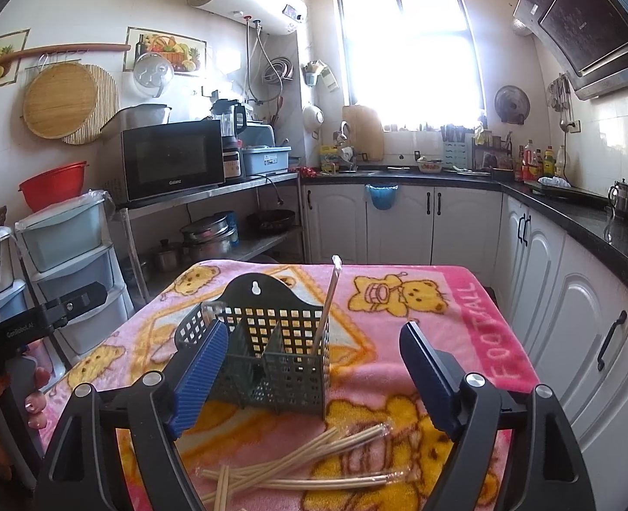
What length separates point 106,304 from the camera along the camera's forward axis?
68.9cm

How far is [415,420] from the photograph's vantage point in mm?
260

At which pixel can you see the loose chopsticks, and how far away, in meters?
(320, 484), 0.194 meters

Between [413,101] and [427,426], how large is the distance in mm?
2175

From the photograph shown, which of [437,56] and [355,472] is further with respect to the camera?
[437,56]

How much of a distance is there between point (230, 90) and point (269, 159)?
0.641 meters

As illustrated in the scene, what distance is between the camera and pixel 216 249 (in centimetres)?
113.2

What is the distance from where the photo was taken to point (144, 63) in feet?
2.890

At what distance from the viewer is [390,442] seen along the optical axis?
0.237 meters

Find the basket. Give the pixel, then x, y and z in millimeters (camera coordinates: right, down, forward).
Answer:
(272, 362), at (-44, 112, 261)

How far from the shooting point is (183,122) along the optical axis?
80.4 centimetres

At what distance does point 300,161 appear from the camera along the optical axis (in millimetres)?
1938

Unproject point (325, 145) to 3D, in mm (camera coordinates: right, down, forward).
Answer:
(94, -917, 2084)

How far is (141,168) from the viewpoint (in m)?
0.748

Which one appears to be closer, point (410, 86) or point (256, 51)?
point (256, 51)

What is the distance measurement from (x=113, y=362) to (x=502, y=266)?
1614mm

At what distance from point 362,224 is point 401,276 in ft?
3.397

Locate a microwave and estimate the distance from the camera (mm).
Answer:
(172, 162), 824 mm

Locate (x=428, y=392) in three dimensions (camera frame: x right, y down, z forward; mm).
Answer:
(42, 50, 82)

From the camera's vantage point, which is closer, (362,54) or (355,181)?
(355,181)

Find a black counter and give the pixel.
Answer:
(597, 218)

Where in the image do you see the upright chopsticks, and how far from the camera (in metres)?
(329, 301), 0.239 metres
